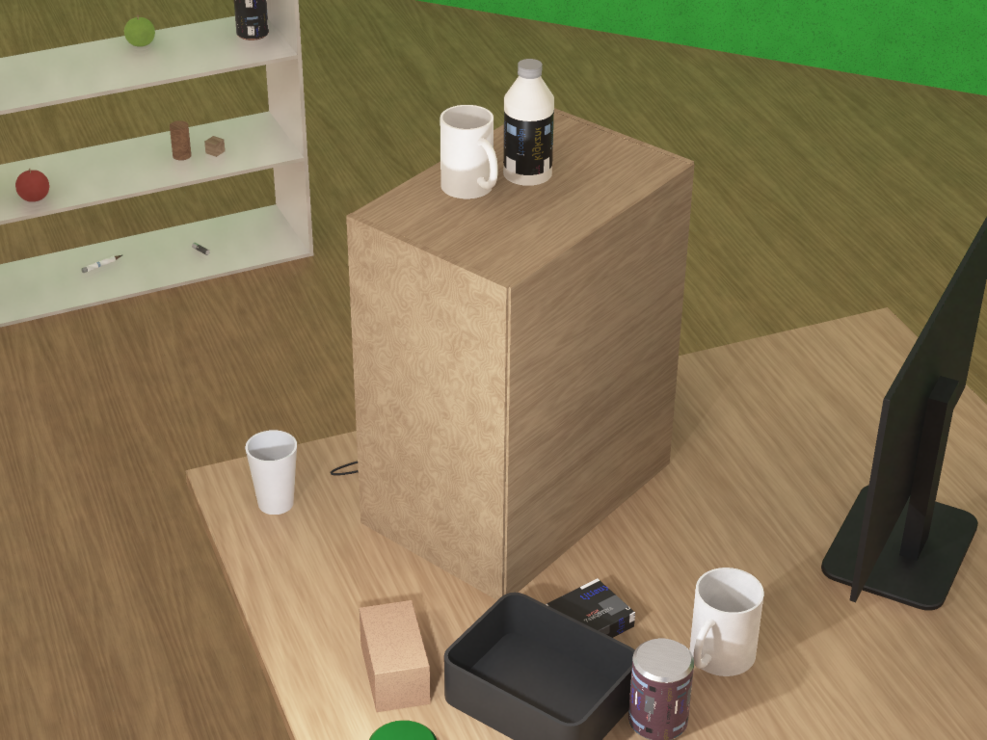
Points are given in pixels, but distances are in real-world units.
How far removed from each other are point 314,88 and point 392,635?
3080mm

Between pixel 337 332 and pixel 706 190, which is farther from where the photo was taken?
pixel 706 190

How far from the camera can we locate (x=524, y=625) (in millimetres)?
2352

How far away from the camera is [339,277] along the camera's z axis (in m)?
4.317

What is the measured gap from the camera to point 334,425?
12.638ft

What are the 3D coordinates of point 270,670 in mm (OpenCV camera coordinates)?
(-285, 384, 2313)

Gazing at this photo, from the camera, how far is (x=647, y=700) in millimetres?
2181

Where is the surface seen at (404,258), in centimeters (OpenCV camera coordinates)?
(-10.9, -13.6, 221.6)

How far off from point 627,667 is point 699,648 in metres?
0.093

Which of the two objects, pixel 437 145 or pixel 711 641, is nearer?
pixel 711 641

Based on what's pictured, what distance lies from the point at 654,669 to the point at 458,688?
25.0 centimetres

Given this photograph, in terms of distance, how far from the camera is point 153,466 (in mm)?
3734

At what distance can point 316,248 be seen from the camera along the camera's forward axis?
4424mm

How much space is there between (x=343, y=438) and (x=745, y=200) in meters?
2.176

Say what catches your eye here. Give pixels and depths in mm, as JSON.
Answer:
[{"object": "mug", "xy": [726, 621], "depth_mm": 2255}]

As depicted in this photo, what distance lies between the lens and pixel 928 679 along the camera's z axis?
230.8cm

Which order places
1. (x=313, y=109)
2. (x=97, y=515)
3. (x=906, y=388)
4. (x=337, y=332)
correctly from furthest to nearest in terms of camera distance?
(x=313, y=109) → (x=337, y=332) → (x=97, y=515) → (x=906, y=388)

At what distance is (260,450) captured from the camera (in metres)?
2.552
